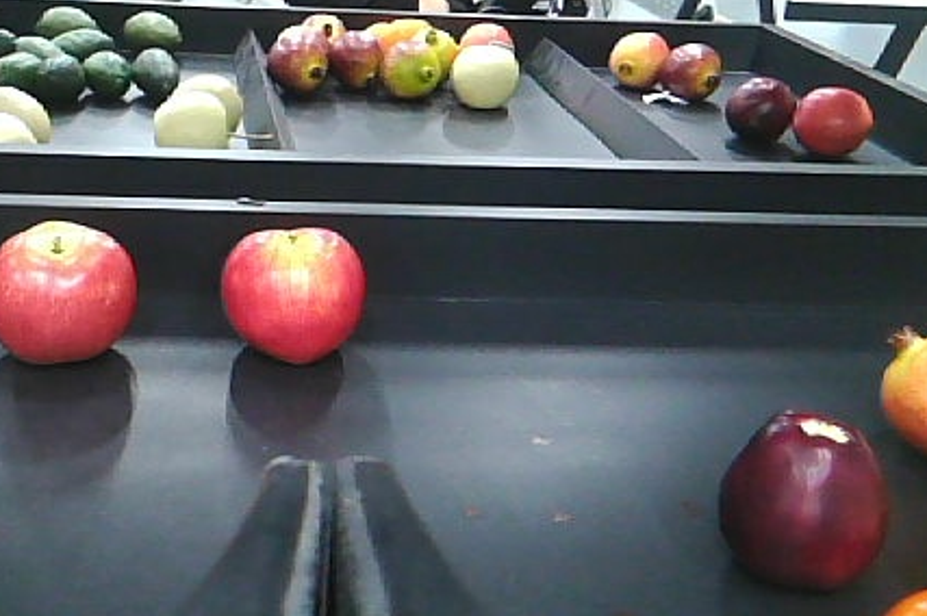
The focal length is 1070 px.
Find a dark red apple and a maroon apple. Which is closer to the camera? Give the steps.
Dark red apple: pixel (802, 499), depth: about 50.7 cm
Maroon apple: pixel (832, 122), depth: about 117.6 cm
Comparison: 50.7 < 117.6
Closer to the camera: dark red apple
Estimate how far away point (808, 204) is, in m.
0.95
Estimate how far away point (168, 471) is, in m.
0.61
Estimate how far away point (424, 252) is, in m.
0.84
